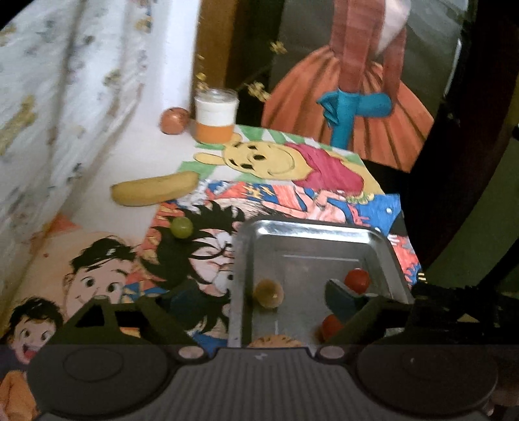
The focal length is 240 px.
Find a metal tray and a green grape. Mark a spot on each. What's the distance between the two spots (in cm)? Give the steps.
Metal tray: pixel (298, 253), depth ≈ 28.7 cm
Green grape: pixel (181, 227), depth ≈ 26.6 cm
Offset across the image ≈ 14.0 cm
Depth offset = 28.7 − 26.6 = 2.1 cm
Distance = √(offset across the image² + depth offset²) = √(14.0² + 2.1²) = 14.2 cm
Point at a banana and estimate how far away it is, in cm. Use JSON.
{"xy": [145, 192], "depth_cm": 29.1}
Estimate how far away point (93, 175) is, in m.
0.30
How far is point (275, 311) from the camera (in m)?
0.23
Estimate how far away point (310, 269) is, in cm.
27.1
